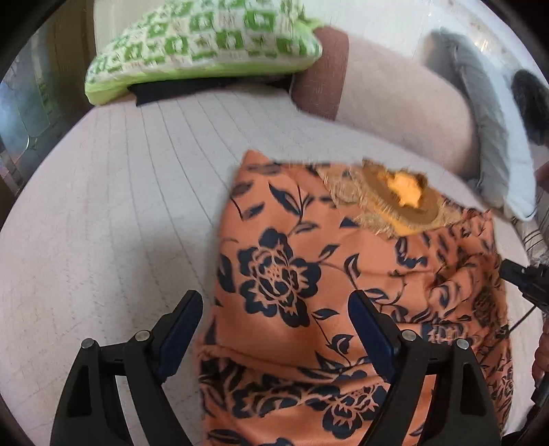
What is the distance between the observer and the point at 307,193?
197 millimetres

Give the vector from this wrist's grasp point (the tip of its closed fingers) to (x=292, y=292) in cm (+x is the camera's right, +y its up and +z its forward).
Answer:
(1.5, -0.7, 1.8)

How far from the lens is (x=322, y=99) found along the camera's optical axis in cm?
35.1

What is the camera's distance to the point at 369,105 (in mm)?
342

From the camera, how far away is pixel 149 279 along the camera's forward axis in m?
0.152

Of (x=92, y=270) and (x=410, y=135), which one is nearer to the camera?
(x=92, y=270)

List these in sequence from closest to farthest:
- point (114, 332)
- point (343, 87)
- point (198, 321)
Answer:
point (198, 321)
point (114, 332)
point (343, 87)

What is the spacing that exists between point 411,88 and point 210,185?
1.544 feet

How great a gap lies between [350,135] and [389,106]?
13.6 centimetres

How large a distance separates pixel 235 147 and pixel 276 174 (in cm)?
9.3

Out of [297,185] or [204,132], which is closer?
[297,185]

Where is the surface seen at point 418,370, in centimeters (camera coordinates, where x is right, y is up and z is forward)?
(4.9, -4.5, 4.6)

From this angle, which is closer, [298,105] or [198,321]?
[198,321]

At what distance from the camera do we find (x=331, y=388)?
0.365 feet

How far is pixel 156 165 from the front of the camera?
0.223m

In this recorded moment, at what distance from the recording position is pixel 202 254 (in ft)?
0.562

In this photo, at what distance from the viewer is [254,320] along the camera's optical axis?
0.131 m

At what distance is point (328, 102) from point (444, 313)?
1.337ft

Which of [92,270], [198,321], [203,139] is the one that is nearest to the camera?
[198,321]

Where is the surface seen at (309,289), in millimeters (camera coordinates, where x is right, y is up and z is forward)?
(28, -41, 152)

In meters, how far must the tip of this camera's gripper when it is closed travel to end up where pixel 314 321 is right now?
0.041

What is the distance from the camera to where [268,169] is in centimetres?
20.2

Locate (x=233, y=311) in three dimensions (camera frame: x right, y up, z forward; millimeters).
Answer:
(-26, -52, 134)

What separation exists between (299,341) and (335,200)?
139 mm

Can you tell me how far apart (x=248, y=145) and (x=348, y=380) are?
0.910ft

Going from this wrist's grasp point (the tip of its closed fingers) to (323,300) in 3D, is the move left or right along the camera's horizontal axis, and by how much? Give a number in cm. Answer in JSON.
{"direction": "right", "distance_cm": 3.9}

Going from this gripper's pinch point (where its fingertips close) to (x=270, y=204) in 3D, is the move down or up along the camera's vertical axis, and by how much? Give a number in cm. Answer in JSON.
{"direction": "up", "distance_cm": 6.1}
